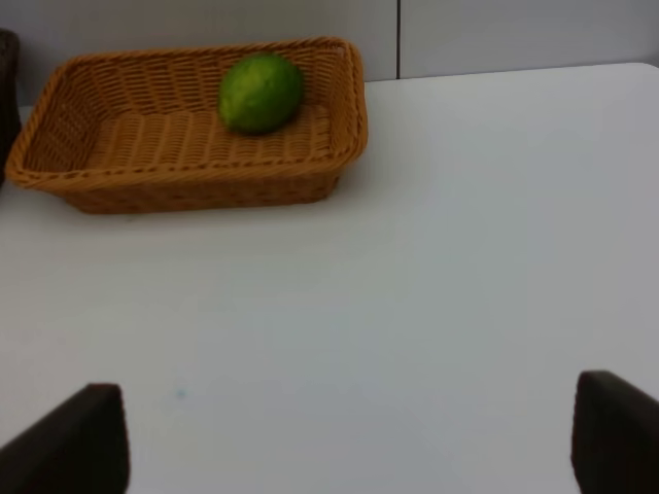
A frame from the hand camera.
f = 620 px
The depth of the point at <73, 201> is 20.5in.
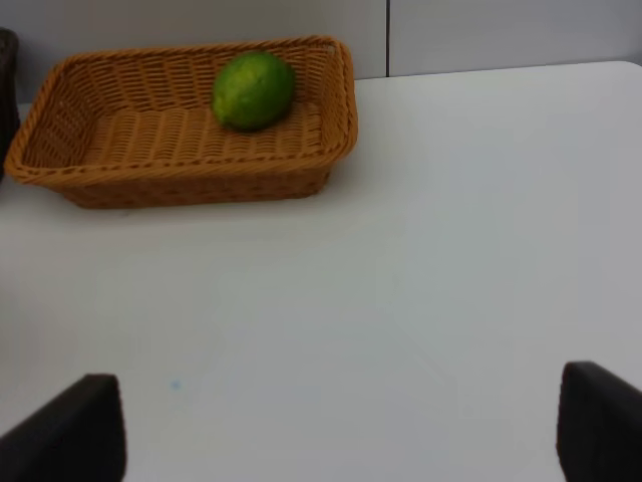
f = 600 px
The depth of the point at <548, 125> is 24.0in.
